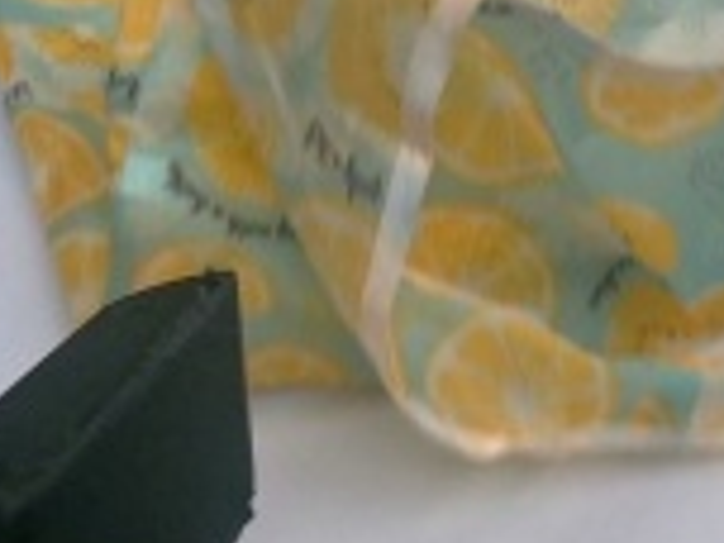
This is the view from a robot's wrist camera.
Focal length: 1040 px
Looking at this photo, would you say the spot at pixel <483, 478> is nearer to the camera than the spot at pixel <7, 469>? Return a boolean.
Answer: false
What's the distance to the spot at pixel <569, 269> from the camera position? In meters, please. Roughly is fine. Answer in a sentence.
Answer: In this image, the depth of the spot at pixel <569, 269> is roughly 0.27 m.
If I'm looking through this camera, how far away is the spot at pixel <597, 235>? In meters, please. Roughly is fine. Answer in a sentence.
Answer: From the look of it, the spot at pixel <597, 235> is 0.27 m from the camera.
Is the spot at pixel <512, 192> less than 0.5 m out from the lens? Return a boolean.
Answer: true
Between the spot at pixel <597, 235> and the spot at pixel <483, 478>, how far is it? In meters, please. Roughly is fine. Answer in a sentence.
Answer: The Euclidean distance from the spot at pixel <483, 478> to the spot at pixel <597, 235> measures 0.07 m.
